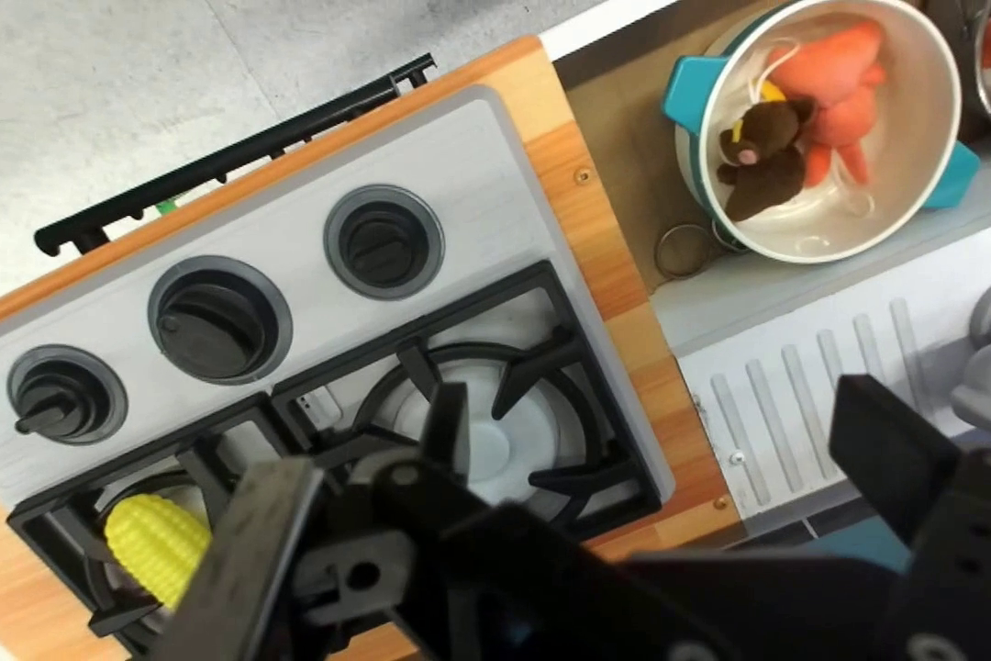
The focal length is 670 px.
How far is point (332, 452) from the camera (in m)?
0.29
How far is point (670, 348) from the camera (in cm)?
32.2
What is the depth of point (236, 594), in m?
0.09
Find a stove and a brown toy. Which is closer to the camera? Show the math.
Stove: pixel (255, 345), depth ≈ 28.4 cm
Brown toy: pixel (761, 168), depth ≈ 34.3 cm
Compare the depths: 28.4 < 34.3
Closer to the camera: stove
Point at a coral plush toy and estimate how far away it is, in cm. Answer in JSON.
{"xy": [830, 74], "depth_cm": 32.6}
